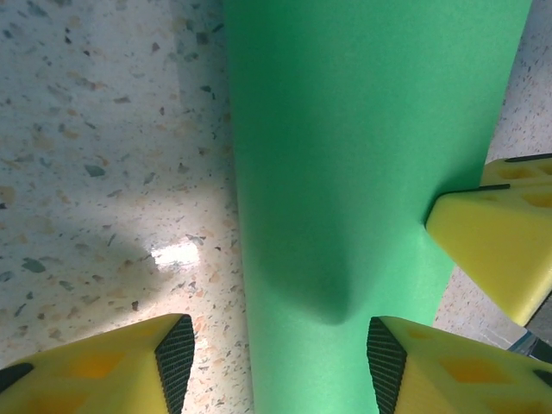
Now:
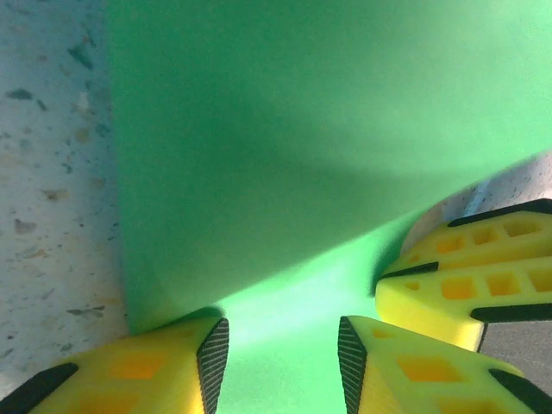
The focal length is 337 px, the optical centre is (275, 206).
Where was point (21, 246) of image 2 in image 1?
[177, 181]
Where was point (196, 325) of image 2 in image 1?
on the gripper
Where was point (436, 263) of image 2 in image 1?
moved
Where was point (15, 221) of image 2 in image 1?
[180, 164]
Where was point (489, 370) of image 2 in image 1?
on the gripper
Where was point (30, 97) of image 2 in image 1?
[210, 90]
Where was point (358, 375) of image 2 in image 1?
on the gripper
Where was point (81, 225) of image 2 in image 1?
[210, 175]
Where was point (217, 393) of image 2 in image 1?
moved
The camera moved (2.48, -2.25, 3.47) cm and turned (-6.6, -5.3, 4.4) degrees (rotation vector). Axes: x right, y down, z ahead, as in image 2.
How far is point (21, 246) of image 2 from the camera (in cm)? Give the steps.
In image 1: (177, 181)
Lens distortion: small
Without the rotation = (177, 181) rotated by (6.6, 5.3, -4.4) degrees = (206, 149)
Parallax in x = 206 - 21 = 185 px
Pixels from centre = 206 - 275 = -69 px
Depth = (focal length * move right - pixels from centre * move ahead) / parallax = (337 * 2.48 - (-69) * 3.47) / 185 = (835.76 - (-239.43)) / 185 = 1075.19 / 185 = 5.8 cm
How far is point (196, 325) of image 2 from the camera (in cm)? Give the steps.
In image 1: it moves with the camera, so can't triangulate
Depth: about 8.0 cm
